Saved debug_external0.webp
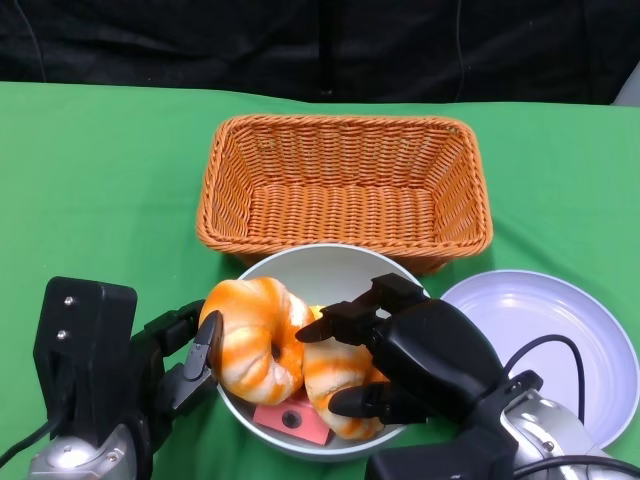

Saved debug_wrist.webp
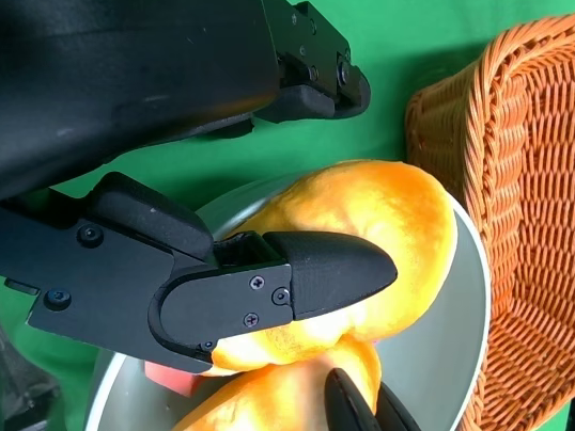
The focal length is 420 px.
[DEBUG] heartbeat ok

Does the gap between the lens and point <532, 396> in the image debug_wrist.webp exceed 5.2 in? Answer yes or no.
Yes.
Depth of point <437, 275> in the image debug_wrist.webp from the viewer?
6.4 in.
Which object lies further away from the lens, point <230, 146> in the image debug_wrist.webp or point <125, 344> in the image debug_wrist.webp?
Point <230, 146> in the image debug_wrist.webp.
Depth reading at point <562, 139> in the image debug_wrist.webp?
12.7 in.
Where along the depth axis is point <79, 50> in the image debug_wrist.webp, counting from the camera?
2.5 in.
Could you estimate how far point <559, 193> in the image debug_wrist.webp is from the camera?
13.3 in.
